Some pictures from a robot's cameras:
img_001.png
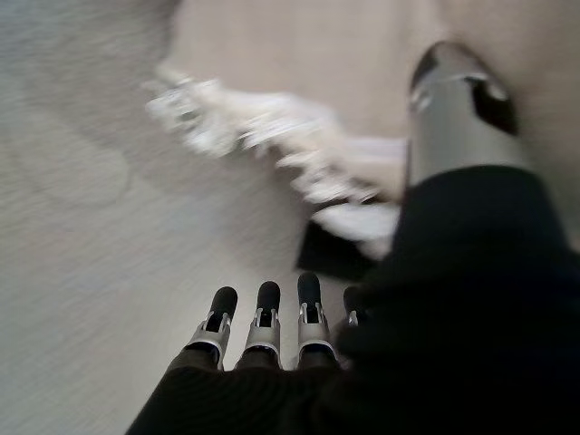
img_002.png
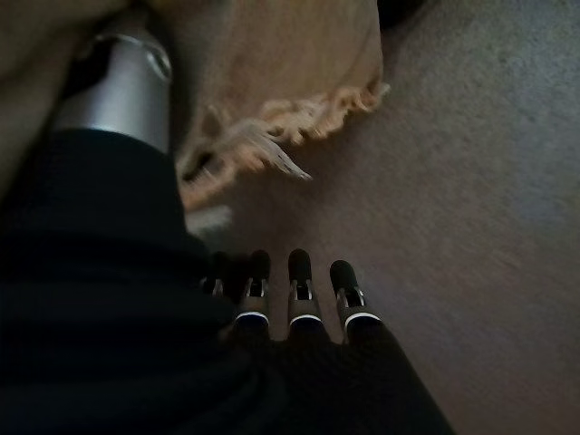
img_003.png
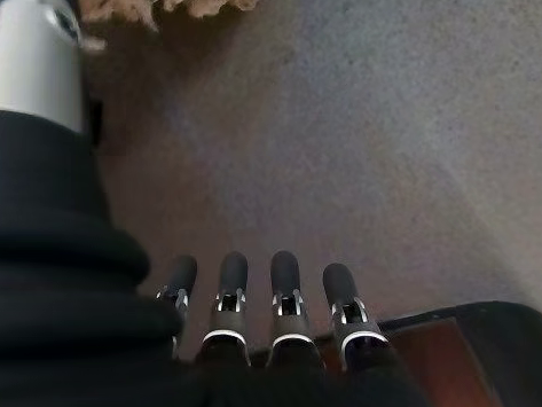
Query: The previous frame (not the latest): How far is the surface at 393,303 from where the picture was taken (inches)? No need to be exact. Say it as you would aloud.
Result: fourteen inches
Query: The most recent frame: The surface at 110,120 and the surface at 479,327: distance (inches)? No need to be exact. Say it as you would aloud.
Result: twenty-five inches
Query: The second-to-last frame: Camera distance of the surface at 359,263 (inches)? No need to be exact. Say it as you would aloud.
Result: fourteen inches
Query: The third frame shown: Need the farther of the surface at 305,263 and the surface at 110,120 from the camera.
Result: the surface at 305,263
